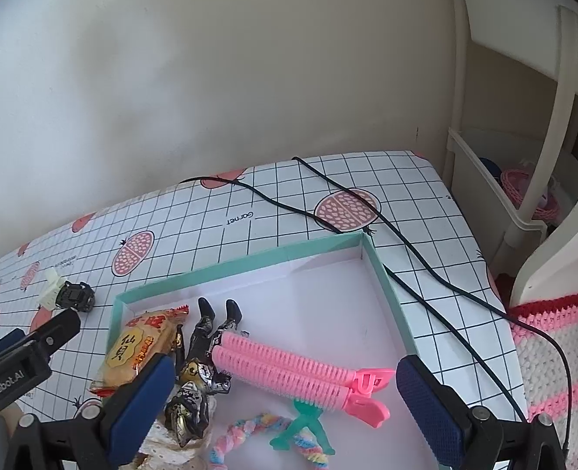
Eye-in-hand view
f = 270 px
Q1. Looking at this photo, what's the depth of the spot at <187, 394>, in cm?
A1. 13.0 centimetres

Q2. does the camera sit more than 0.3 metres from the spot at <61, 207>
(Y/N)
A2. Y

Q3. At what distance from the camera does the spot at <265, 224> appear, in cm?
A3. 27.7 centimetres

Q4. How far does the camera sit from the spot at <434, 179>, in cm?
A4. 28.5 centimetres

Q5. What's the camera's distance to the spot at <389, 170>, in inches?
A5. 12.0 inches

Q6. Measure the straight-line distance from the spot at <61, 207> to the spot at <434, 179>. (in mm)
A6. 730 millimetres

